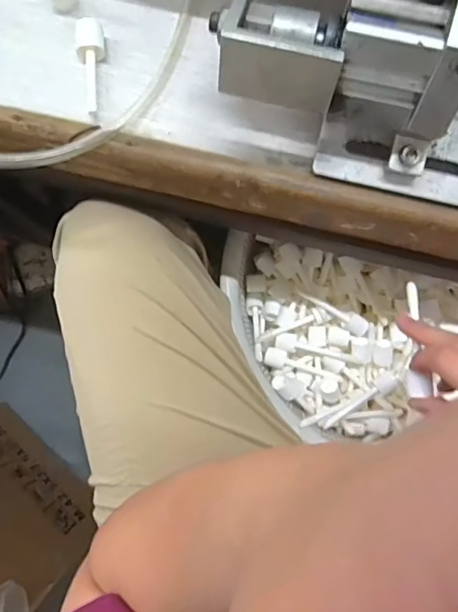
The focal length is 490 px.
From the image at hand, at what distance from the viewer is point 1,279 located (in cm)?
96.9

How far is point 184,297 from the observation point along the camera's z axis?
1.247ft

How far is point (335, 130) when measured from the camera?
295 millimetres

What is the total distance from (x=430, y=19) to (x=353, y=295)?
0.302 metres

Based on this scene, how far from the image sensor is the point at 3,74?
1.077ft

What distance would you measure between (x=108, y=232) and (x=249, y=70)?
169mm

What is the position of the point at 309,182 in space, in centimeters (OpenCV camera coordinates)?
(5.1, -7.8, 30.5)

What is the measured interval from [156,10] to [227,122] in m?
0.098

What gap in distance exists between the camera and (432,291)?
0.473 meters

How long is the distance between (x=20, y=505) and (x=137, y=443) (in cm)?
50.5

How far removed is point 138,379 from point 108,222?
0.387ft

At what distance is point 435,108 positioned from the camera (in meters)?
0.246

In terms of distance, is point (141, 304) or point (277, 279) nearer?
point (141, 304)

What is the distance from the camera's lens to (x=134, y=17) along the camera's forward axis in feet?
1.088

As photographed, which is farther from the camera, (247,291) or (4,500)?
(4,500)

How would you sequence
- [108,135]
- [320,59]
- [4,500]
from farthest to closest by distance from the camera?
[4,500]
[108,135]
[320,59]

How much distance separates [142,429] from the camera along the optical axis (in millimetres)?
366

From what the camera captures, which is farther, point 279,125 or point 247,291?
point 247,291

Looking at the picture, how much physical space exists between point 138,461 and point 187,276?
0.141 m

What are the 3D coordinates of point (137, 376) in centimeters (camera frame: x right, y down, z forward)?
(-6.7, 5.0, 36.5)

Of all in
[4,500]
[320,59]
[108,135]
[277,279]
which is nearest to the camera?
[320,59]

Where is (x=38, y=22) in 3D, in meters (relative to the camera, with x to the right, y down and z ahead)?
(-0.135, -0.199, 0.332)

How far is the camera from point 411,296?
367 millimetres
